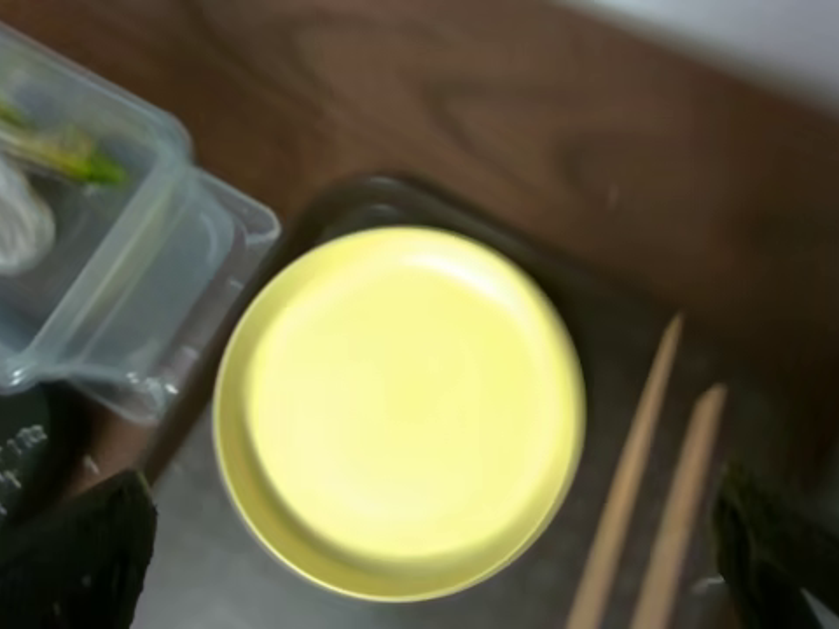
**In which direction and by how much should the end effector translate sideways to align with the black tray at column 614, row 322?**
Right by 103 millimeters.

